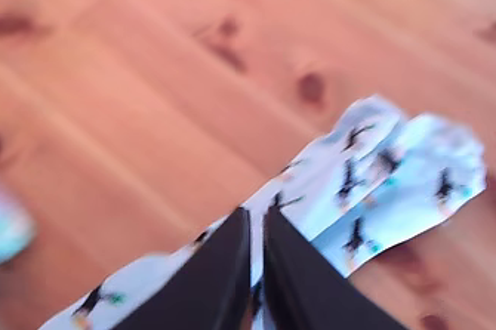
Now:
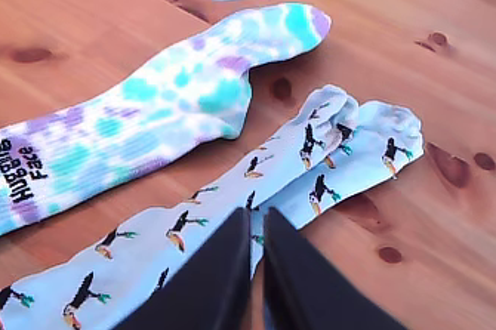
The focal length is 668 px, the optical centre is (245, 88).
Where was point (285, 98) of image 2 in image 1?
[314, 101]
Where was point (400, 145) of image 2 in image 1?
[456, 180]
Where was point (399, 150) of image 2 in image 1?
[455, 186]
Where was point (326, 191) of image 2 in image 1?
[364, 241]
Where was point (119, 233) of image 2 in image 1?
[103, 293]
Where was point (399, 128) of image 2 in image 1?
[455, 155]
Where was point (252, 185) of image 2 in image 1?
hidden
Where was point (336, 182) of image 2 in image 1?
[378, 229]
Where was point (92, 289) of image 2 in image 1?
out of view
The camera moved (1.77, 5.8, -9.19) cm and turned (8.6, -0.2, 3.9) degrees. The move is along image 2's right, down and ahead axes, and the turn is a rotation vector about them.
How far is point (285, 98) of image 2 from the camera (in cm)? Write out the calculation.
Same point in image 1: (314, 101)
Lens distortion: small
Without the rotation = (314, 101) rotated by (-8.6, 0.2, -3.9) degrees = (322, 197)
Parallax in y = 197 - 98 = 99 px
Pixels from centre = 197 - 88 = 109 px
Depth = (focal length * move down - pixels from centre * move ahead) / parallax = (668 * 5.8 - 109 * (-9.19)) / 99 = (3874.4 - (-1001.71)) / 99 = 4876.11 / 99 = 49.3 cm
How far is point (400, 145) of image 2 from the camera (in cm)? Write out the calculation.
Same point in image 1: (456, 180)
Lens distortion: small
Without the rotation = (456, 180) rotated by (-8.6, 0.2, -3.9) degrees = (475, 270)
Parallax in y = 270 - 145 = 125 px
Pixels from centre = 270 - 88 = 182 px
Depth = (focal length * move down - pixels from centre * move ahead) / parallax = (668 * 5.8 - 182 * (-9.19)) / 125 = (3874.4 - (-1672.58)) / 125 = 5546.98 / 125 = 44.4 cm
